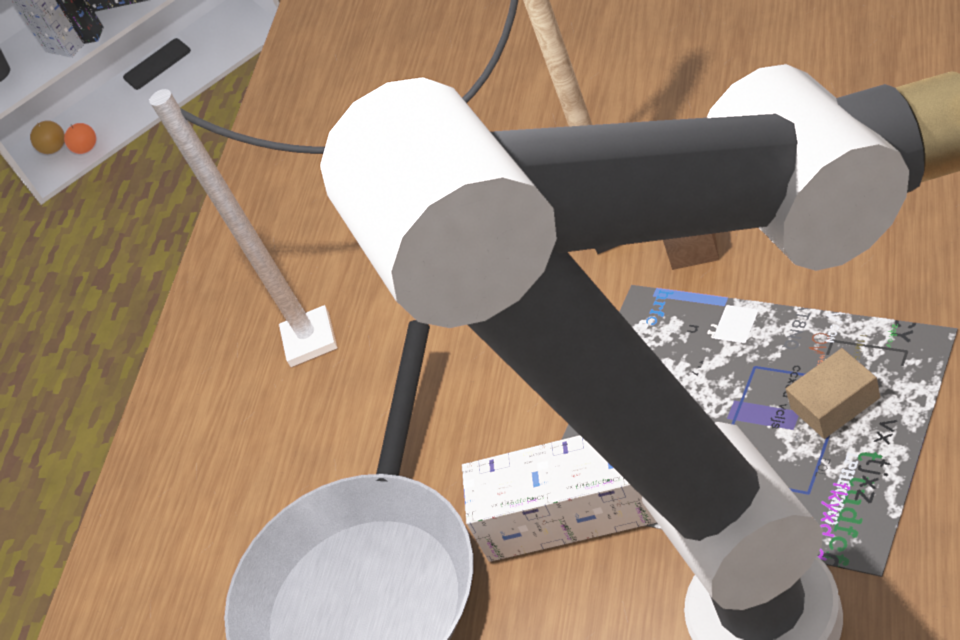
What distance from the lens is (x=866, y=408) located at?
1.385 m

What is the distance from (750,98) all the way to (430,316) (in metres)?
0.312

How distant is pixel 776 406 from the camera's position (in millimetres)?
1416

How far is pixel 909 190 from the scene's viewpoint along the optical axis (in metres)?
1.022

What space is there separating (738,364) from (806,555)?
1.131 ft

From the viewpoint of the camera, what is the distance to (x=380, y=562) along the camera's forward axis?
1.439 m

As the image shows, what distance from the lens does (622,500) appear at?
52.98 inches

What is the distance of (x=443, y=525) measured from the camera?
1.421 meters

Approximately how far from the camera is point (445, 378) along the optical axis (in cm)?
156.6

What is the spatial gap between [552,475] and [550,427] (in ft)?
0.426

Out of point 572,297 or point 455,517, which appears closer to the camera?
point 572,297

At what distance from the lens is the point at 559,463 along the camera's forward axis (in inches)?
53.76

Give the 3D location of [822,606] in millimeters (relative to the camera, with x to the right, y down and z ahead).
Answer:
(278, 232, 1239)

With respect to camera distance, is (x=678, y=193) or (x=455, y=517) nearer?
(x=678, y=193)

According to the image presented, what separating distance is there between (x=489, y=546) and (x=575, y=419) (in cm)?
43.6

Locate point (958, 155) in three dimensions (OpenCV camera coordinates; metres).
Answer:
(0.315, -0.108, 1.007)

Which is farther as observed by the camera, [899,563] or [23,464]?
[23,464]

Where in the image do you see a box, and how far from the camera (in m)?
[547,499], 1.345 m
